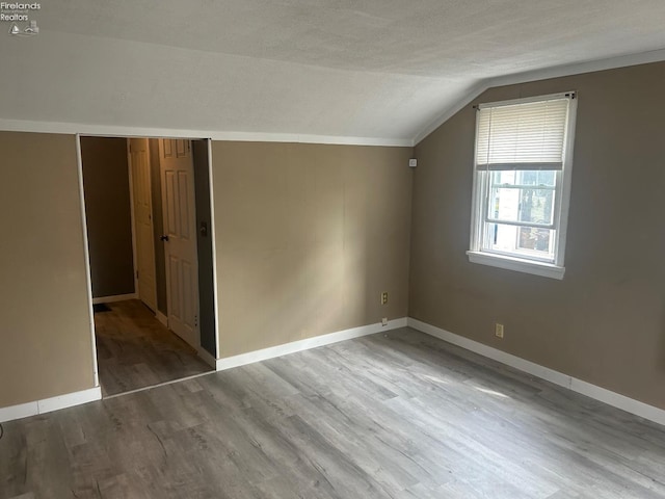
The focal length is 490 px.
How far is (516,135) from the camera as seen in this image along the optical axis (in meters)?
3.85

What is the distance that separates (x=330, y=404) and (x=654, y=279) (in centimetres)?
231

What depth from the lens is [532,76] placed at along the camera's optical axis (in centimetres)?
366

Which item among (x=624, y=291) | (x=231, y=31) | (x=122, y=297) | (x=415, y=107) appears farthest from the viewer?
(x=122, y=297)

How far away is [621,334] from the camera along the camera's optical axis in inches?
131

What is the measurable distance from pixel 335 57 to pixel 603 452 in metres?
2.87

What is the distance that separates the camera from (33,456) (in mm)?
2801

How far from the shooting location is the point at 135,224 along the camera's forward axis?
5816 millimetres

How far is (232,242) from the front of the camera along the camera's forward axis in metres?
3.96

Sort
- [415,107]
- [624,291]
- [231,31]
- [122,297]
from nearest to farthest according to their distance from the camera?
[231,31]
[624,291]
[415,107]
[122,297]

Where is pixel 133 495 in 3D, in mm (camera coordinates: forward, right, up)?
(2486, -1020, -1260)

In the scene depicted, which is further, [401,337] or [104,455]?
[401,337]

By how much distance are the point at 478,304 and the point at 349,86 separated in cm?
219

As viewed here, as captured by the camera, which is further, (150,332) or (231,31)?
(150,332)

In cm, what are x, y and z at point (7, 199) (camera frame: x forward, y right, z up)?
(302, -202, 31)

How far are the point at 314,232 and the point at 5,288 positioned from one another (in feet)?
7.76

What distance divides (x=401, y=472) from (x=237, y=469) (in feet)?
2.99

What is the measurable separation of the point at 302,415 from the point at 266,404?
1.00 ft

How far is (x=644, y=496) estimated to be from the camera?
98.1 inches

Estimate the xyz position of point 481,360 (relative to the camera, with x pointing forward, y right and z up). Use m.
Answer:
(4.23, 1.30, -0.97)

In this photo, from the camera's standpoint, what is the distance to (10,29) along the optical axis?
7.36ft

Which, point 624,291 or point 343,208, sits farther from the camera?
point 343,208

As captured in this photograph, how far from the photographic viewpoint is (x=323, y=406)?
3418 millimetres
